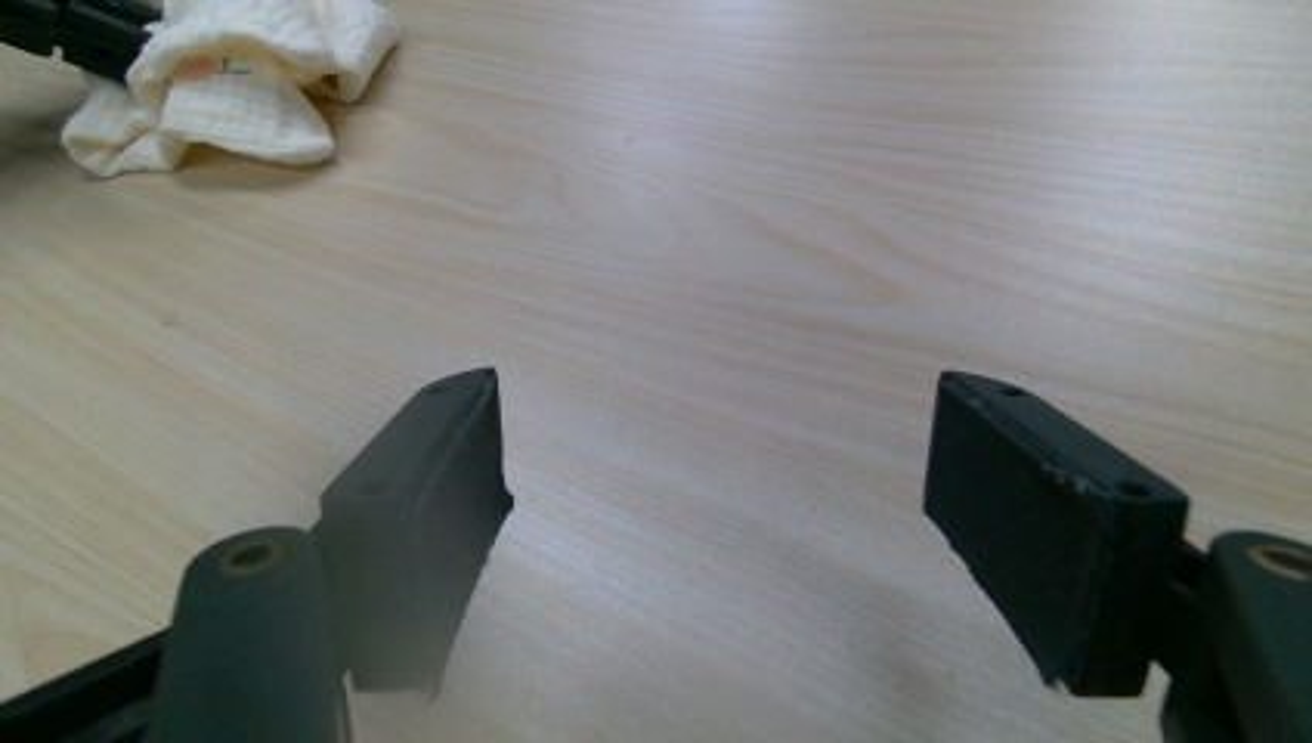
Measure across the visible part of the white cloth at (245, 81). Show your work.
Physical size: about 11.9 cm
Endpoints: (91, 91), (372, 73)
Apparent size = sqrt((372 - 91)^2 + (91 - 73)^2) = 282 px
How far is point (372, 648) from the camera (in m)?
0.070
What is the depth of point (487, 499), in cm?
9.2
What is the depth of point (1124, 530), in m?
0.065
